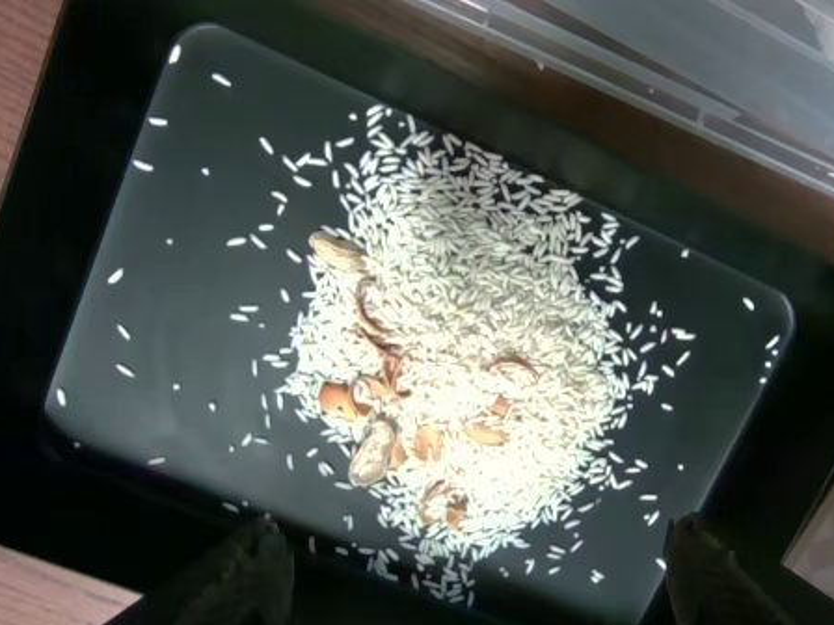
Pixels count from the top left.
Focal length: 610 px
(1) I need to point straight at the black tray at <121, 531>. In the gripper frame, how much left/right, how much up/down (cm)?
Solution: 12.3 centimetres to the left / 8.2 centimetres down
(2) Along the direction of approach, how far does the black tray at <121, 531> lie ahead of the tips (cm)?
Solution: About 8.8 centimetres
